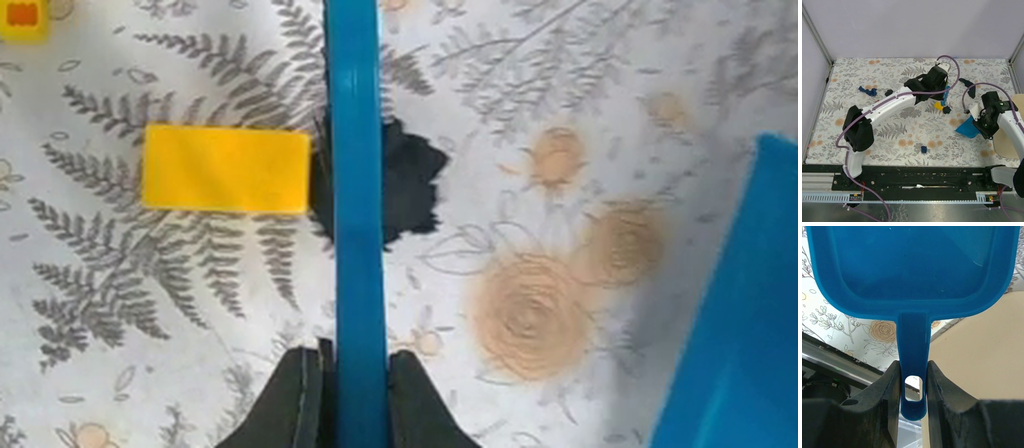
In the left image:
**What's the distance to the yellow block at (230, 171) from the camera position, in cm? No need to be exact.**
29 cm

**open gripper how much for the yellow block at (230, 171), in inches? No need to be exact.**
1 in

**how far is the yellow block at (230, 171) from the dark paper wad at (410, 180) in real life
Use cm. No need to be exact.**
6 cm

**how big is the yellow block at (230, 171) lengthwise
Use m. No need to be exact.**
0.05 m

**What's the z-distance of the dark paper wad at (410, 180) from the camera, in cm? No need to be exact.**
31 cm

